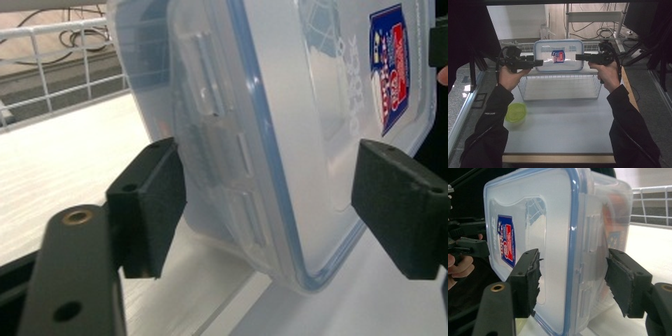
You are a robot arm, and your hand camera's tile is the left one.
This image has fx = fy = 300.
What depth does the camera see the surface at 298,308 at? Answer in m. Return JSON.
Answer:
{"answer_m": 0.341}
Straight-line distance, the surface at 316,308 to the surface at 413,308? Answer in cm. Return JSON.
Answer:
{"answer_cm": 13.6}
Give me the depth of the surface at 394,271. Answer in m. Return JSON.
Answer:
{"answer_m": 0.398}
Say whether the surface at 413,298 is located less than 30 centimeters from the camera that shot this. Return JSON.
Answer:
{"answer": false}
